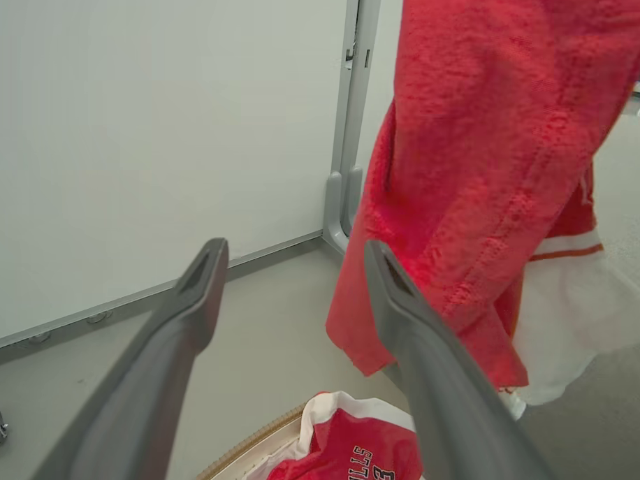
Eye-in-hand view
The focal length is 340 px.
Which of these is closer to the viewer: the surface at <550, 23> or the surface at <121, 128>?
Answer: surface at <550, 23>
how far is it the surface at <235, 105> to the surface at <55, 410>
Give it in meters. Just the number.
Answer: 0.65
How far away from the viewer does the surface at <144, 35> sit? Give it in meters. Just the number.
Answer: 0.49
